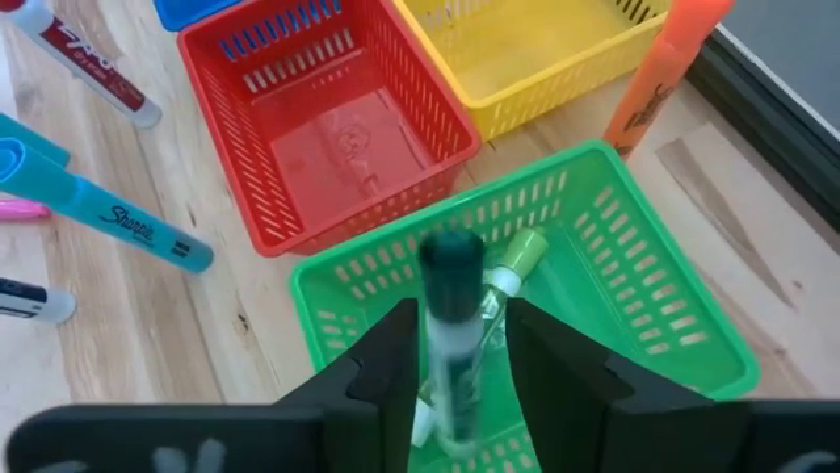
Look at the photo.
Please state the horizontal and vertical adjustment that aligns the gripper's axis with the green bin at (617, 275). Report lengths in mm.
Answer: right by 84 / down by 33
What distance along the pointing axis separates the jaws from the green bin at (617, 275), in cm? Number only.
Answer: 8.9
